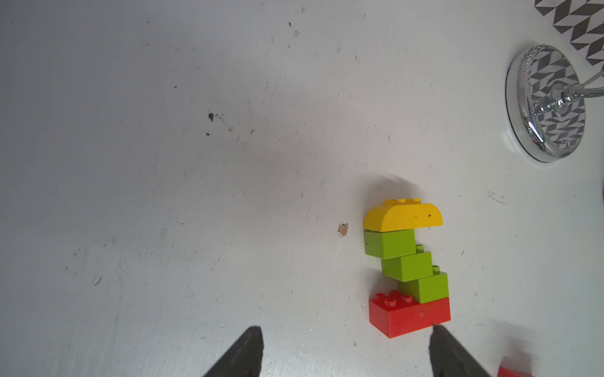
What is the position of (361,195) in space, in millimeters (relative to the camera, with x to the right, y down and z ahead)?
(58, 7, 215)

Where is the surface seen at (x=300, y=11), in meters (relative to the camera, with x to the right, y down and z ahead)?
(0.001, -0.152, 0.223)

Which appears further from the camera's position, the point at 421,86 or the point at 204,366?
the point at 421,86

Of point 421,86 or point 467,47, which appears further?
point 467,47

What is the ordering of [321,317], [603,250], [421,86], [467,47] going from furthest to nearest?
[603,250]
[467,47]
[421,86]
[321,317]

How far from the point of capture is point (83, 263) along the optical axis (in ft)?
0.530

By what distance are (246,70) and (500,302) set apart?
35.4 cm

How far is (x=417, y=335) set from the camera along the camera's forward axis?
0.696 ft

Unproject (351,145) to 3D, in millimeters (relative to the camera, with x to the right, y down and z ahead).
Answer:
(49, -37, 219)

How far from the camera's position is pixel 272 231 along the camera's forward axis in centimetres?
19.1

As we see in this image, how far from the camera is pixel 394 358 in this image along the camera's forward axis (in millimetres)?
204

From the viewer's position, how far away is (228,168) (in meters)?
0.189

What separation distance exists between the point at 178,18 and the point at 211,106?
0.216 ft

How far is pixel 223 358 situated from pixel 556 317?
1.409 ft

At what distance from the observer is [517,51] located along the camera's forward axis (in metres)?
0.305

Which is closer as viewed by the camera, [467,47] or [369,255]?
[369,255]

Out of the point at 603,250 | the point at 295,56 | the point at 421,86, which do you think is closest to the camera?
the point at 295,56

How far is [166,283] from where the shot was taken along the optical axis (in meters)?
0.170

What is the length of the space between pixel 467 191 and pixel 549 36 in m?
0.320

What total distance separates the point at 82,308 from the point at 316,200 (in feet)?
0.538

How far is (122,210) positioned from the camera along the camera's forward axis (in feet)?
0.557

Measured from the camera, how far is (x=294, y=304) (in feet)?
0.616

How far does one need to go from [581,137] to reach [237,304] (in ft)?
1.589
